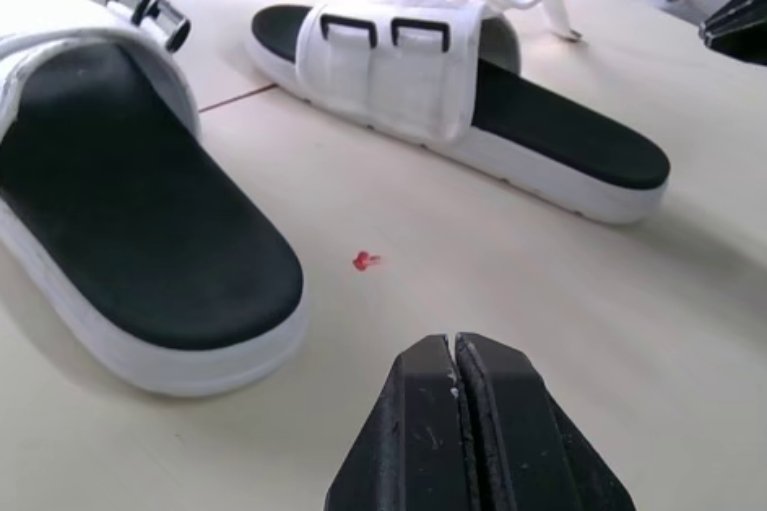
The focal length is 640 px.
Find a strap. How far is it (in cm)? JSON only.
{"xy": [390, 65], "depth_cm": 30.1}
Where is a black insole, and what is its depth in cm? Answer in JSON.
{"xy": [135, 212], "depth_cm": 21.5}
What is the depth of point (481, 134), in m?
0.32
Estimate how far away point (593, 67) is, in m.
0.48
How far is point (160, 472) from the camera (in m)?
0.18
